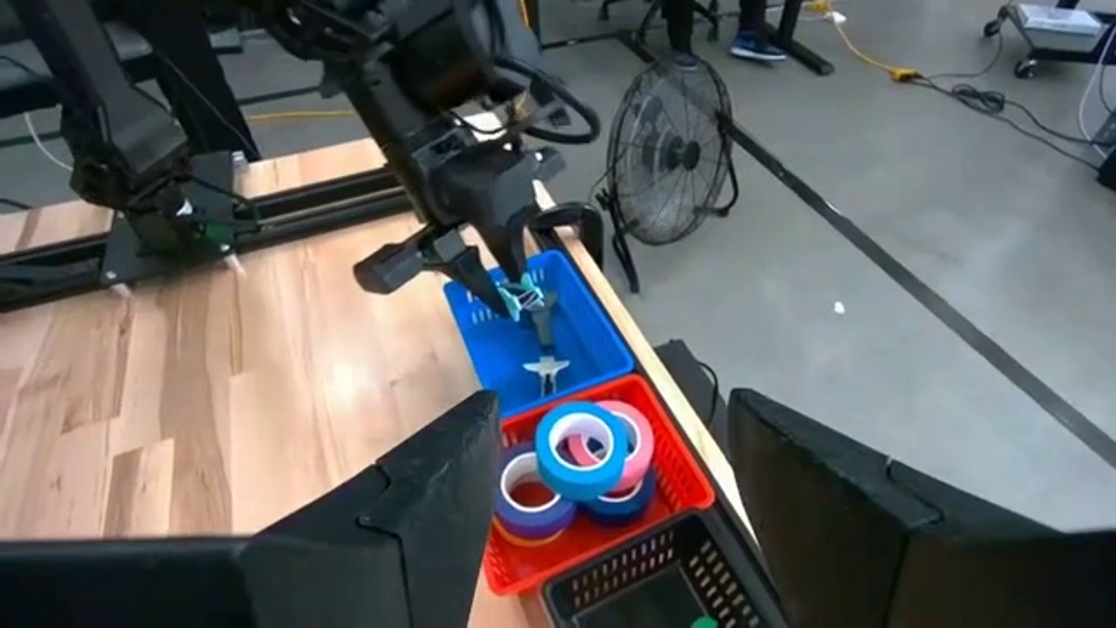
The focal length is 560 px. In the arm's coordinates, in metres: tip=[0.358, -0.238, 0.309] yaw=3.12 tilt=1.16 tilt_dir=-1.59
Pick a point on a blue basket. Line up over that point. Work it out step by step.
Blue basket: at (501, 341)
Going straight down, the gripper lands: below the picture
Gap right in the picture ≈ -0.079 m
Gap up in the picture ≈ 0.297 m
Picture right, in the arm's axes = (cos(yaw), sin(yaw)) = (cos(3.12), sin(3.12)) = (-1.000, 0.022)
Picture up, in the arm's axes = (-sin(yaw), cos(yaw)) = (-0.022, -1.000)
Move = gap right × picture right + gap up × picture up = -0.079 × (-1.000, 0.022) + 0.297 × (-0.022, -1.000) = (0.072, -0.299) m
Target = tip + move = (0.358, -0.238) + (0.072, -0.299) = (0.430, -0.537) m
Distance to move = √(0.072² + (-0.299)²) = 0.308 m
Already lined up (within 0.02 m)? 0.308 ≥ 0.02, so no
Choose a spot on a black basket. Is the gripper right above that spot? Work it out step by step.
Black basket: at (668, 581)
Going straight down, the gripper lands: below the picture
Gap right in the picture ≈ 0.051 m
Gap up in the picture ≈ 0.081 m
Picture right, in the arm's axes = (cos(yaw), sin(yaw)) = (cos(3.12), sin(3.12)) = (-1.000, 0.022)
Picture up, in the arm's axes = (-sin(yaw), cos(yaw)) = (-0.022, -1.000)
Move = gap right × picture right + gap up × picture up = 0.051 × (-1.000, 0.022) + 0.081 × (-0.022, -1.000) = (-0.053, -0.080) m
Target = tip + move = (0.358, -0.238) + (-0.053, -0.080) = (0.305, -0.318) m
Distance to move = √((-0.053)² + (-0.080)²) = 0.096 m
Lined up (within 0.02 m)? 0.096 ≥ 0.02, so no
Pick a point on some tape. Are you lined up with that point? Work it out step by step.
Tape: at (579, 482)
Going straight down, the gripper lands: below the picture
Gap right in the picture ≈ -0.007 m
Gap up in the picture ≈ 0.115 m
Picture right, in the arm's axes = (cos(yaw), sin(yaw)) = (cos(3.12), sin(3.12)) = (-1.000, 0.022)
Picture up, in the arm's axes = (-sin(yaw), cos(yaw)) = (-0.022, -1.000)
Move = gap right × picture right + gap up × picture up = -0.007 × (-1.000, 0.022) + 0.115 × (-0.022, -1.000) = (0.004, -0.115) m
Target = tip + move = (0.358, -0.238) + (0.004, -0.115) = (0.362, -0.353) m
Distance to move = √(0.004² + (-0.115)²) = 0.115 m
Lined up (within 0.02 m)? 0.115 ≥ 0.02, so no
